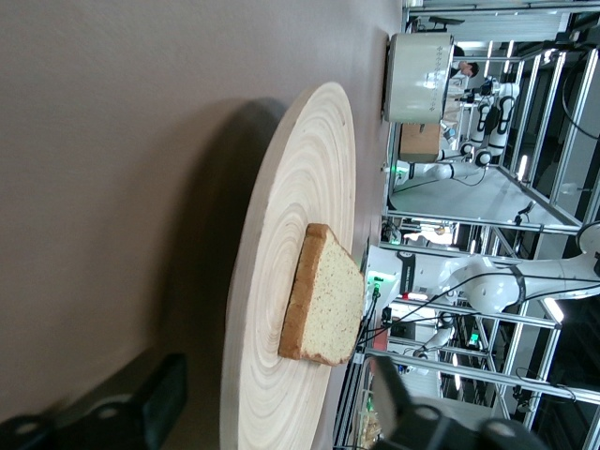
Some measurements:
> Compare the surface at (367, 145) with the bread at (323, 300): which one is closer to the camera?
the bread at (323, 300)
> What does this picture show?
A robot workspace seen sideways, with a slice of bread on a round wooden board on a table, and white robot arms and metal frames in the background.
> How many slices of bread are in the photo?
One slice
> Tell which is farther away: the surface at (265, 342) or the surface at (134, 87).
the surface at (265, 342)
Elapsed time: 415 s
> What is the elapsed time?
The elapsed time is 415 s.
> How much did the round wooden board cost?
Can't tell from the photo
> Along the viewing direction, how far away is the surface at (411, 53)?
39.0 inches
> What distance separates the surface at (160, 403) from the camera?
5.0 inches
